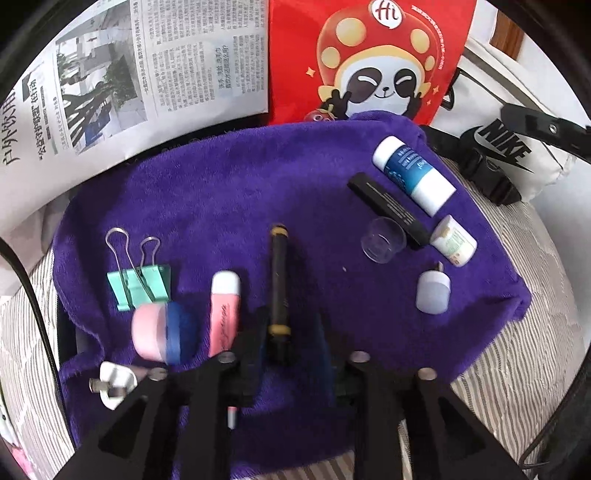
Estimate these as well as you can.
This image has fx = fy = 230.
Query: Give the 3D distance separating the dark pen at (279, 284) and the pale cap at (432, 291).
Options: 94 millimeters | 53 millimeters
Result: 94 millimeters
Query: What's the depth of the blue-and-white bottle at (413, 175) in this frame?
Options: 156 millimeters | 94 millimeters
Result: 156 millimeters
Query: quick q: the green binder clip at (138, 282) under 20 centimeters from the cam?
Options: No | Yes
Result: Yes
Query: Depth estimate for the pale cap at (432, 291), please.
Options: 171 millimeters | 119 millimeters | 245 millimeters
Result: 119 millimeters
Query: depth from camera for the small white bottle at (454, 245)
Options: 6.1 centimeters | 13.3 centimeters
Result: 13.3 centimeters
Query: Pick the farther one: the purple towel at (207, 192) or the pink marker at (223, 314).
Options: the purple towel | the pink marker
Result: the purple towel
